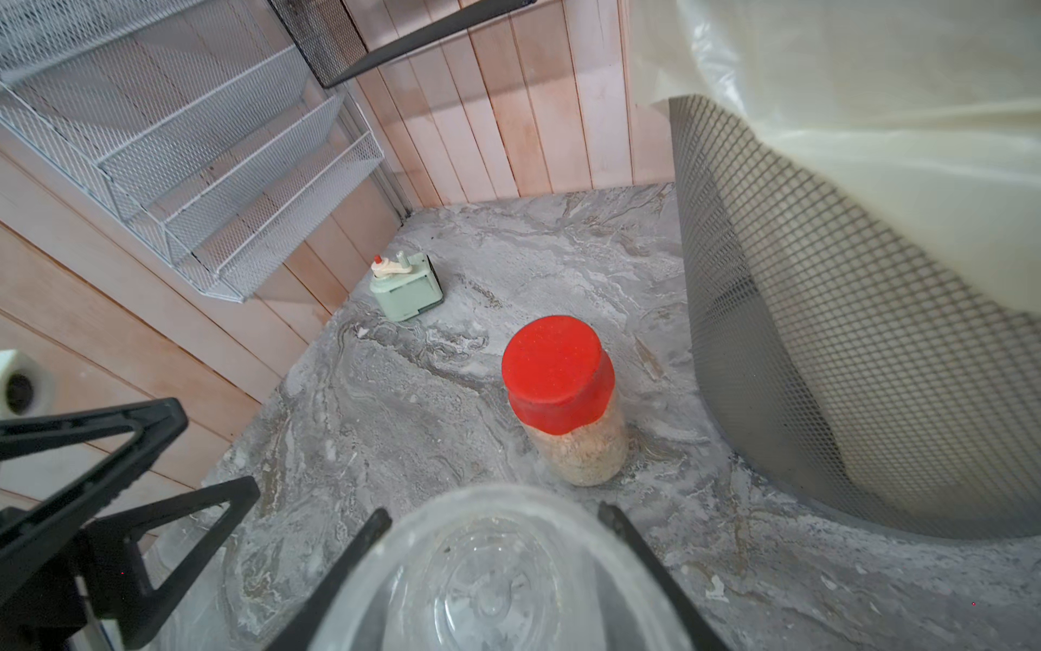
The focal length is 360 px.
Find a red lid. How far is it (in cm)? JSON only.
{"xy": [558, 371], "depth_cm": 22.3}
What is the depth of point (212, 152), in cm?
48.2
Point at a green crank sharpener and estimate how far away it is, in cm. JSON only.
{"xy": [406, 288], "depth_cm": 49.3}
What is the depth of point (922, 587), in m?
0.202
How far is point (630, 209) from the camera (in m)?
0.509
